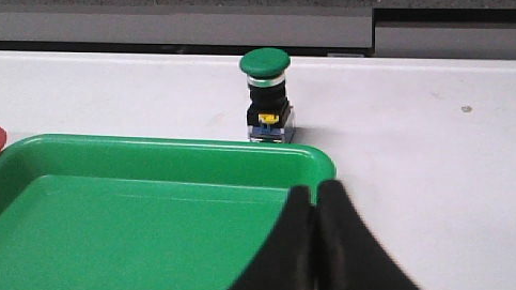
Q: How far to the left or right of where the gripper is pointing is the green tray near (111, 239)?
A: 135 millimetres left.
Q: How far to the left or right of where the gripper is pointing is the green button?
A: 37 millimetres left.
Q: Approach-axis distance from fingertips to the green tray, please.
A: 189 millimetres.
Q: Where is the green tray vertically relative to where my hand is pointing, in the wrist camera image?
A: 148 millimetres down.
